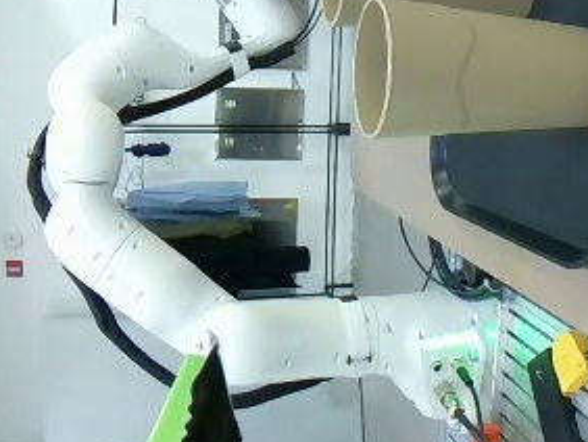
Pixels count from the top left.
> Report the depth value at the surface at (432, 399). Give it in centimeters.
About 100.0 centimeters.
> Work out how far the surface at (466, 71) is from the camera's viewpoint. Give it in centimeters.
About 41.8 centimeters.
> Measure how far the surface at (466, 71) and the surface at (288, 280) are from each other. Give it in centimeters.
About 393.0 centimeters.
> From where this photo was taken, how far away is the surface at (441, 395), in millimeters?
About 985 millimeters.
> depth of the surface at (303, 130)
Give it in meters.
About 4.421 meters.
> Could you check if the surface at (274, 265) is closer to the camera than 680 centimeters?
Yep.
